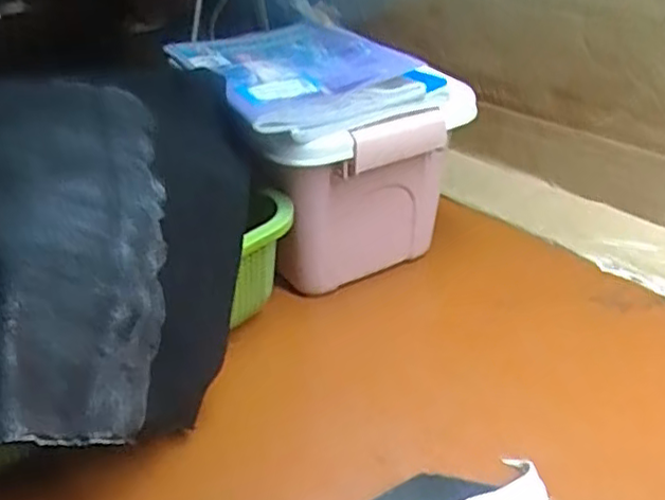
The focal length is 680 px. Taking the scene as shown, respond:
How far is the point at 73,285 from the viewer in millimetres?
382

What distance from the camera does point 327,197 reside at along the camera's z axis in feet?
1.761

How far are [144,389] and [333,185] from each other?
0.213 m

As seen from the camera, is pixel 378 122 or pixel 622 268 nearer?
pixel 378 122

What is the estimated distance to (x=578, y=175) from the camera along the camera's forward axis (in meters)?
0.725

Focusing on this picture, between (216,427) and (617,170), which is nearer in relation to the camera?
(216,427)

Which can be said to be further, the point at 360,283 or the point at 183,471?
the point at 360,283

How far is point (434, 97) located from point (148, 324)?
0.939 ft

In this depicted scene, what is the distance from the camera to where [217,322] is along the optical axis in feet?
1.672

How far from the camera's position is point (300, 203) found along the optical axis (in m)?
0.532

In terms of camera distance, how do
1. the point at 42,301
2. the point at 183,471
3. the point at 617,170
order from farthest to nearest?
1. the point at 617,170
2. the point at 183,471
3. the point at 42,301

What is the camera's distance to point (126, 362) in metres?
0.395

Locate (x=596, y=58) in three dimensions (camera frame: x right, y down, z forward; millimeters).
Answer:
(225, -163, 579)

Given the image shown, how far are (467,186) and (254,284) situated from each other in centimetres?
29.6

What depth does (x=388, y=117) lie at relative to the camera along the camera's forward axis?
528 mm

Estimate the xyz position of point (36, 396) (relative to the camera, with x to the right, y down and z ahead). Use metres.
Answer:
(-0.150, 0.074, 0.345)

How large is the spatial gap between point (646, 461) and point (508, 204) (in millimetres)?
323

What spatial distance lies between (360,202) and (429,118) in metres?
0.088

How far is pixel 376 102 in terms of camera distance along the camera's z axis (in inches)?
20.47

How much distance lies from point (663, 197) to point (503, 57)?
0.700 ft

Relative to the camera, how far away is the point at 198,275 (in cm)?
46.7

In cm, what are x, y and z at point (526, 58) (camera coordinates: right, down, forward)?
(17.2, -16.9, 60.3)

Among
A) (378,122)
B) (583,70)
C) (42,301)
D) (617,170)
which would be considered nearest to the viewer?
(42,301)
